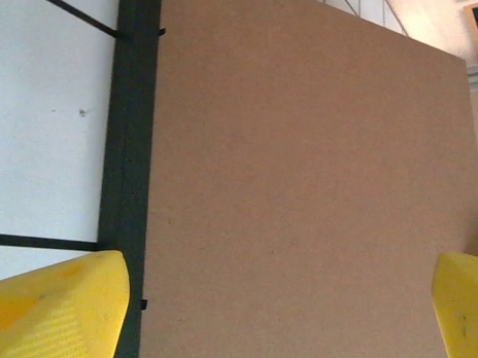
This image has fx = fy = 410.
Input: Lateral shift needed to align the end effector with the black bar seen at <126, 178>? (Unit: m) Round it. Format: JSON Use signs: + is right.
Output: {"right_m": -0.07}
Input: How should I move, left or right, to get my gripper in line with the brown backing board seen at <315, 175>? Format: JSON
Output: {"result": "right"}
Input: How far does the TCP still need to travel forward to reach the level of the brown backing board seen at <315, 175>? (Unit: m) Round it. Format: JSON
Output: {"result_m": 0.16}
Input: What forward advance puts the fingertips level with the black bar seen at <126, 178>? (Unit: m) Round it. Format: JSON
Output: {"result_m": 0.08}
